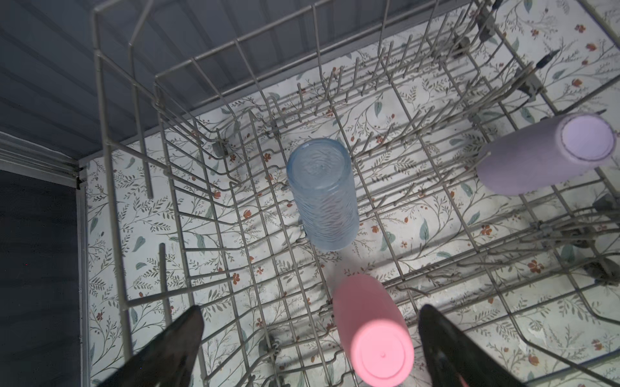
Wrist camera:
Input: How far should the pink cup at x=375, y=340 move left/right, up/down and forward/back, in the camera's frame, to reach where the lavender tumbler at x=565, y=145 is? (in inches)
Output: 7.4 inches right, then 6.7 inches up, then 0.4 inches forward
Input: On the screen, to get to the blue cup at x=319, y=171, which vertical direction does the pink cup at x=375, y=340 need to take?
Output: up
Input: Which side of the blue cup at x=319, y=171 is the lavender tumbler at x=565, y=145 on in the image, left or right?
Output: right
